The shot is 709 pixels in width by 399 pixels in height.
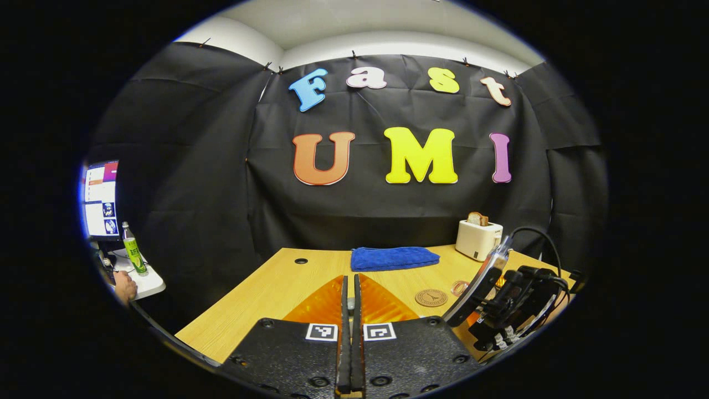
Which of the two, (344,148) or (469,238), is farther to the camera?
(344,148)

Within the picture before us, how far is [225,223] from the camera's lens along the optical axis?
65.5 centimetres

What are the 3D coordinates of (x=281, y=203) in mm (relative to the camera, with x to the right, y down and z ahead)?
(-331, 11, 775)

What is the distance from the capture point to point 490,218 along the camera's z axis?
677 millimetres

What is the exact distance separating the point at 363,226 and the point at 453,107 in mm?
840

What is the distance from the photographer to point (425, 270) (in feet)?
1.72

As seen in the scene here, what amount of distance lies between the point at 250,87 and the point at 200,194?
29.53 inches

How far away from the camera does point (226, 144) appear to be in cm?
64.9

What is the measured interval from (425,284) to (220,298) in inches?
35.88

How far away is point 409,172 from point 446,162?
0.19 meters

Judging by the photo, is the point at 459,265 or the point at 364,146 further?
the point at 364,146

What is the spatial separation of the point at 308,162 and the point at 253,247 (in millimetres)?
562

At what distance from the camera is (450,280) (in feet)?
1.43

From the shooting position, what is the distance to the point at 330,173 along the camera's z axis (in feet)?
2.52

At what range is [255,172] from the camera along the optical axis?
78.3 cm

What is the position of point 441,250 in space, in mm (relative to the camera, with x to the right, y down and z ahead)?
(393, 244, 687)

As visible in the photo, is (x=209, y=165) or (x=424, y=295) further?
(x=209, y=165)

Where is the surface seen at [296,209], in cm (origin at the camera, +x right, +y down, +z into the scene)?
(-25.3, 4.2, 76.5)

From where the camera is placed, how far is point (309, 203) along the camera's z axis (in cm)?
75.8

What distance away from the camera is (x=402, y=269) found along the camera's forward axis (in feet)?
1.82

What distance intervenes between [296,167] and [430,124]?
681 mm

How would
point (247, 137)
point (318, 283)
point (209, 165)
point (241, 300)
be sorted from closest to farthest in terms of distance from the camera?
1. point (241, 300)
2. point (318, 283)
3. point (209, 165)
4. point (247, 137)

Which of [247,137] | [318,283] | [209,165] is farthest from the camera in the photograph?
[247,137]
